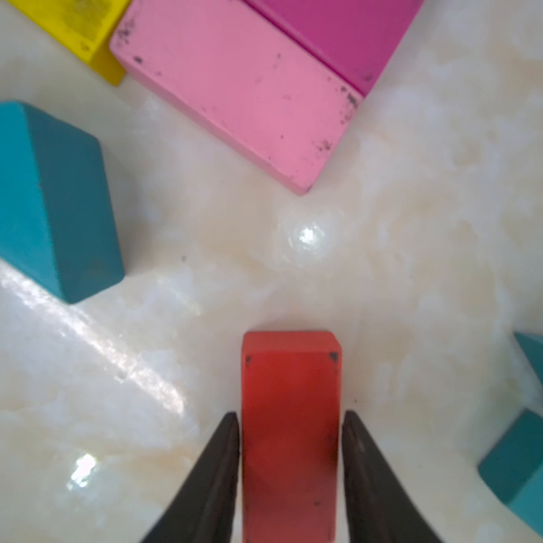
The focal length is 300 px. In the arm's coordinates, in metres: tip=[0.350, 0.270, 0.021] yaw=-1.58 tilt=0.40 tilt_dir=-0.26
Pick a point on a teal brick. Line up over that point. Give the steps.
Teal brick: pixel (2, 166)
Where the gripper would land: (291, 433)
Error right in the image ≈ -0.064 m
Error up in the image ≈ 0.070 m
Image right, in the arm's axes = (cos(yaw), sin(yaw)) = (cos(-1.58), sin(-1.58)) = (-0.009, -1.000)
Image up, in the arm's axes = (-sin(yaw), cos(yaw)) = (1.000, -0.009)
Move = error right * image right + error up * image up = -0.064 * (-0.009, -1.000) + 0.070 * (1.000, -0.009) = (0.071, 0.063) m
Goal = tip + move = (0.350, 0.270) + (0.071, 0.063) = (0.421, 0.333) m
Distance to move = sqrt(0.071^2 + 0.063^2) = 0.095 m
Lined up already (within 0.02 m)? 0.095 >= 0.02, so no
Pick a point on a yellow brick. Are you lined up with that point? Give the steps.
Yellow brick: pixel (80, 23)
Where the gripper would land: (291, 433)
Error right in the image ≈ -0.055 m
Error up in the image ≈ 0.105 m
Image right, in the arm's axes = (cos(yaw), sin(yaw)) = (cos(-1.58), sin(-1.58)) = (-0.009, -1.000)
Image up, in the arm's axes = (-sin(yaw), cos(yaw)) = (1.000, -0.009)
Move = error right * image right + error up * image up = -0.055 * (-0.009, -1.000) + 0.105 * (1.000, -0.009) = (0.105, 0.054) m
Goal = tip + move = (0.350, 0.270) + (0.105, 0.054) = (0.455, 0.324) m
Distance to move = sqrt(0.105^2 + 0.054^2) = 0.118 m
Lined up (within 0.02 m)? 0.118 >= 0.02, so no
